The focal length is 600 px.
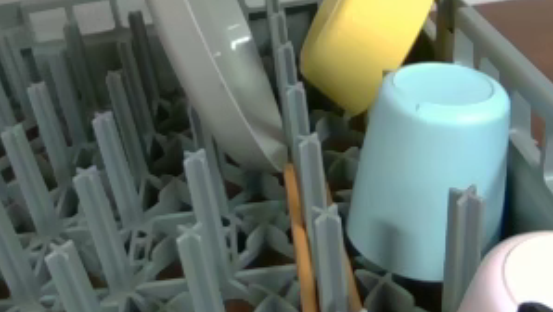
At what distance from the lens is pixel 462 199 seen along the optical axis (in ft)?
0.794

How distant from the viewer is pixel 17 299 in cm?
32.1

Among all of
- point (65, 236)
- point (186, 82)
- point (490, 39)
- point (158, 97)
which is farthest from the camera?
point (158, 97)

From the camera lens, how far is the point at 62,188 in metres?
0.407

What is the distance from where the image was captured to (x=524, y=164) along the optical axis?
30.0 cm

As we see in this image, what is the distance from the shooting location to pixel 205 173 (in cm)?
28.7

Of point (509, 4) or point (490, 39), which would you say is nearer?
point (490, 39)

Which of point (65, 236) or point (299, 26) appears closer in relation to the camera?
point (65, 236)

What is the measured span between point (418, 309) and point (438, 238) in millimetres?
36

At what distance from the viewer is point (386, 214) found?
0.290 m

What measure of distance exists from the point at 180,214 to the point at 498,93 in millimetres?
194

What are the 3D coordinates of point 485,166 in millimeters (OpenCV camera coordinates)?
(89, 4, 269)

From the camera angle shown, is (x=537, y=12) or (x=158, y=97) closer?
(x=158, y=97)

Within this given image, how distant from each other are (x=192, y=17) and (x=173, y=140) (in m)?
0.182

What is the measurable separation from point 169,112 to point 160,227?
0.476 ft

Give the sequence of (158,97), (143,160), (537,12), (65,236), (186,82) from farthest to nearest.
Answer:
(537,12), (158,97), (143,160), (65,236), (186,82)

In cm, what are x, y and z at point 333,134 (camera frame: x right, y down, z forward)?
(3.8, -1.5, 42.8)

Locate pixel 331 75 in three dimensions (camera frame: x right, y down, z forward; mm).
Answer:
(34, -52, 388)

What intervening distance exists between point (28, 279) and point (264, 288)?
12.8 cm

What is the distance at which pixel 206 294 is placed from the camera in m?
0.250

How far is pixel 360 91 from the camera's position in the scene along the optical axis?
1.255 ft

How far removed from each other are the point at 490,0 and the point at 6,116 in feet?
1.558

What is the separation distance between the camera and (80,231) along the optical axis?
14.41 inches
